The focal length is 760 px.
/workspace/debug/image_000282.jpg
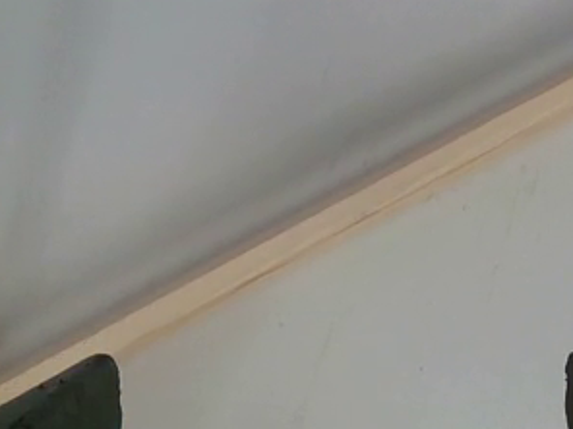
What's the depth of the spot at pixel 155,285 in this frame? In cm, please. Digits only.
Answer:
35.9
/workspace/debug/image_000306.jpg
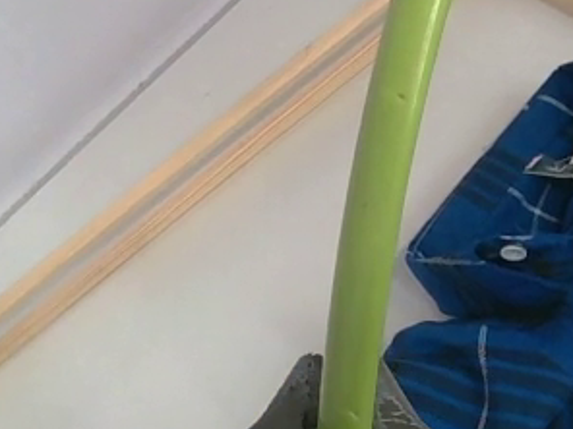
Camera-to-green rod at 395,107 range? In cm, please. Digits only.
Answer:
9.1
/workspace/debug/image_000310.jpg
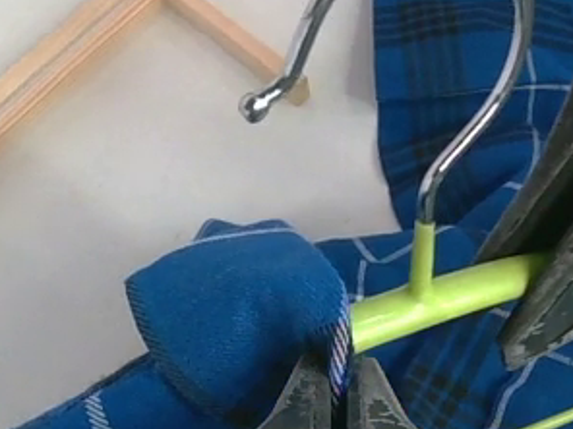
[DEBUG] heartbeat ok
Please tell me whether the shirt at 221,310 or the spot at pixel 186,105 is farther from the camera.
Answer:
spot at pixel 186,105
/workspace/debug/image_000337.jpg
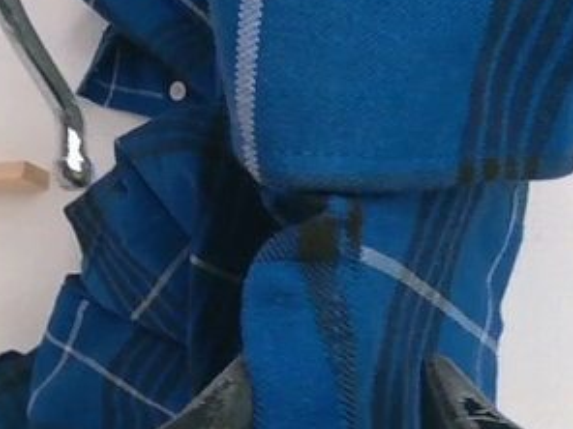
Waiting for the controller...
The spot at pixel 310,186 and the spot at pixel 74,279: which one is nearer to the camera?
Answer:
spot at pixel 310,186
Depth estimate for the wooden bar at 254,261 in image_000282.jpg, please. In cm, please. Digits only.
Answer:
33.1
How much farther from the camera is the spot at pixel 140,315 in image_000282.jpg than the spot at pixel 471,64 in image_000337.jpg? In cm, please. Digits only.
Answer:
20.1
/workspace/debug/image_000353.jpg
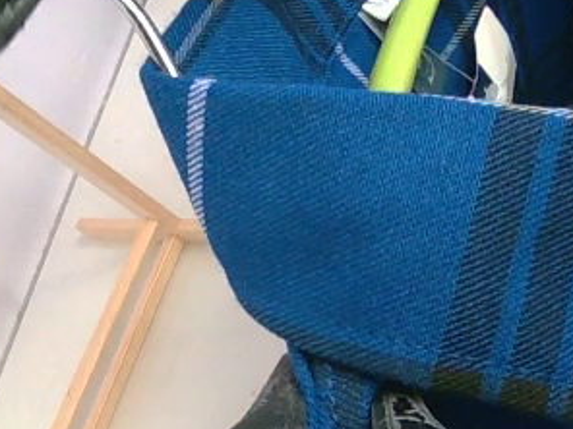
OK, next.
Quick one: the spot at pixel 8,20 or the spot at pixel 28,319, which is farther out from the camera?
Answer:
spot at pixel 28,319
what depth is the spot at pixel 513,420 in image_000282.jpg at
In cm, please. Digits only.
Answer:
33.4
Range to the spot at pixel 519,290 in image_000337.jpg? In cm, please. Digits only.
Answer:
38.2
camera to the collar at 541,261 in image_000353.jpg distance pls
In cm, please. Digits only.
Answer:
11.1
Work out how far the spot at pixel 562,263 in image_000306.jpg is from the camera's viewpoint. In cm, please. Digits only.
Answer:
34.0
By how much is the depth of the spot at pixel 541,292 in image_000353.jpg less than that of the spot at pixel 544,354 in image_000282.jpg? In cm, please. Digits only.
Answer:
22.7
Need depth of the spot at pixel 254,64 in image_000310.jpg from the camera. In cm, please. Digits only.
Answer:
52.6
